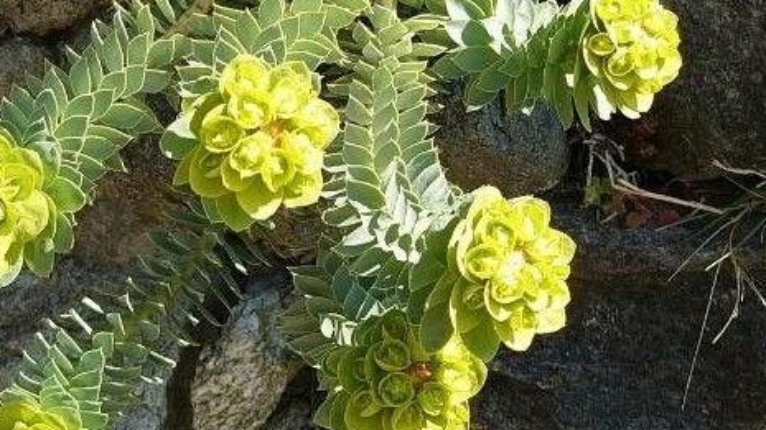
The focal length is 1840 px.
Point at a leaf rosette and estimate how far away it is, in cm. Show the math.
Location: (256, 140)
Edges: (205, 206), (310, 73)
Span in pixels = √((310 − 205)² + (206 − 73)²) = 169 px
True span ≈ 6.7 cm
Depth = focal length × true span / span in pixels = 1840 × 6.7 / 169 = 72.9 cm
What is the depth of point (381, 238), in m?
0.792
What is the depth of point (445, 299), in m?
0.748
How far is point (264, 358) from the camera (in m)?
1.048
